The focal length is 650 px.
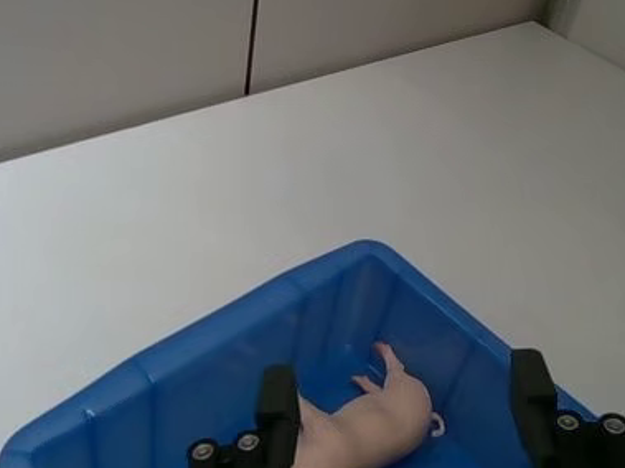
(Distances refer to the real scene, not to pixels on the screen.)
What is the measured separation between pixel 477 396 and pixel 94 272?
21.4 cm

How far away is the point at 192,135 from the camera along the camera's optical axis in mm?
478

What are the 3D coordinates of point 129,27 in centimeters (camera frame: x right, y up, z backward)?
(-12.2, 13.8, -43.4)

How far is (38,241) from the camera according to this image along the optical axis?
383 millimetres

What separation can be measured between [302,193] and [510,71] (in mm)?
325

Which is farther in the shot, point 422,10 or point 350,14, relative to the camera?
point 422,10

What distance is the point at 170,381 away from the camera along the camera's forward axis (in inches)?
9.86

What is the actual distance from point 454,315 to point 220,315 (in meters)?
0.102

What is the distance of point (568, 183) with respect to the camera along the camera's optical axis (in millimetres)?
510

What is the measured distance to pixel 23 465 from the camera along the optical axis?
21.6cm

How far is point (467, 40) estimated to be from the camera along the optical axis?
2.279ft

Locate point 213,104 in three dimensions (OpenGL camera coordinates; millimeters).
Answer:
(-79, 105, -526)

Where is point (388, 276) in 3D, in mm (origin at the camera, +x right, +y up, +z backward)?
(36, -19, -309)

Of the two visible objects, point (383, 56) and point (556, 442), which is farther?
point (383, 56)

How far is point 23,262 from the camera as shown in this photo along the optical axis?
371 mm

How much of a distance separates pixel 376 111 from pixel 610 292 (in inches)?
9.43

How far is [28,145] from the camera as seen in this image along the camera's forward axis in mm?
442

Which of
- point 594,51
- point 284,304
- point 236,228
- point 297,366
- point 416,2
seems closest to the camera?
point 284,304

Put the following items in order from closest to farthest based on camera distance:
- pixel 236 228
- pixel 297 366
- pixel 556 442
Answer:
1. pixel 556 442
2. pixel 297 366
3. pixel 236 228

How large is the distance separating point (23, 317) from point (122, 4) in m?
0.204

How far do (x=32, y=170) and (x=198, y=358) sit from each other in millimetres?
232

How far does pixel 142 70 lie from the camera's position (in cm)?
46.2

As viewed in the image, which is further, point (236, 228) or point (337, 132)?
point (337, 132)
